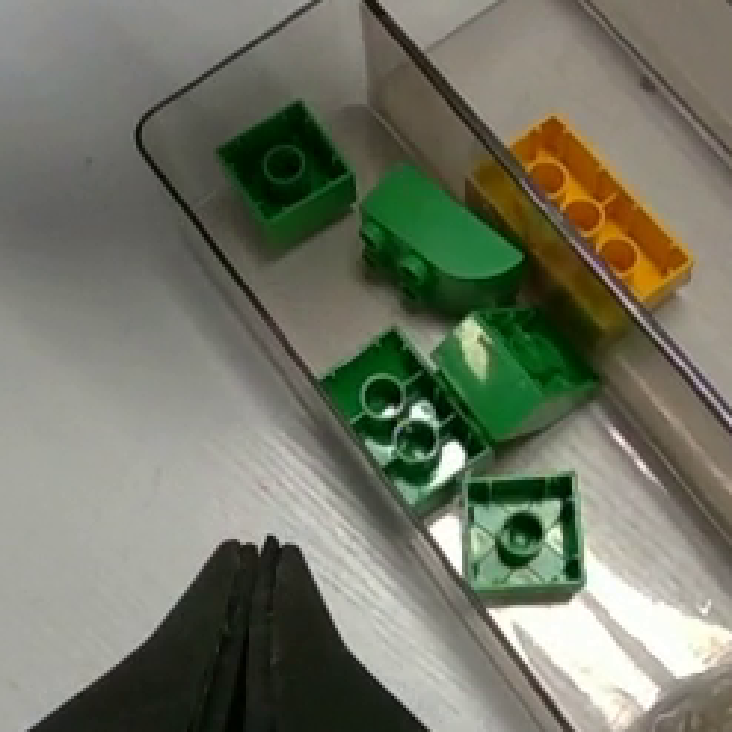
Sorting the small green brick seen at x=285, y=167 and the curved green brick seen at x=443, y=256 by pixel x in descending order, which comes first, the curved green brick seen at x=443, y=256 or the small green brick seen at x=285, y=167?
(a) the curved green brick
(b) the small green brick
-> a
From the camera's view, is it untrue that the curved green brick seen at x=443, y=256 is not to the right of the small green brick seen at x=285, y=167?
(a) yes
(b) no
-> a
